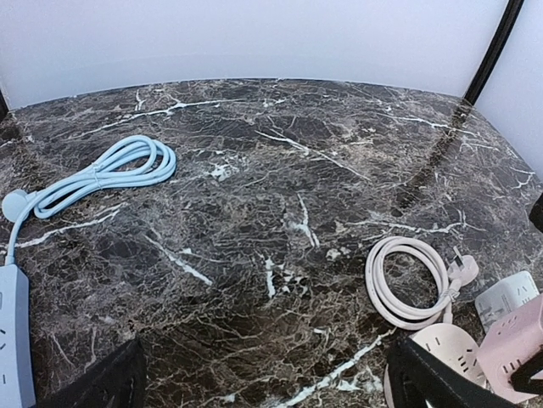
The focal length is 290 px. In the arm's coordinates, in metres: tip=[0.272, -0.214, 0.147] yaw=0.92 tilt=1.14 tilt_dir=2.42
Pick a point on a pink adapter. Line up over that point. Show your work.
Pink adapter: pixel (498, 353)
Going straight down, the gripper lands at: (243, 390)
Error right in the picture ≈ 0.177 m
Error up in the picture ≈ -0.006 m, after correcting for the viewing angle (in raw pixels, the point is above the landing spot)
Picture right, in the arm's axes = (cos(yaw), sin(yaw)) = (cos(0.92), sin(0.92)) = (0.606, 0.796)
Picture up, in the arm's axes = (-sin(yaw), cos(yaw)) = (-0.796, 0.606)
Move = error right × picture right + error up × picture up = 0.177 × (0.606, 0.796) + (-0.006) × (-0.796, 0.606) = (0.112, 0.137) m
New position = tip + move = (0.272, -0.214) + (0.112, 0.137) = (0.384, -0.077) m
Distance to move = √(0.112² + 0.137²) = 0.177 m
Lined up to begin with (within 0.02 m)? 0.177 ≥ 0.02, so no
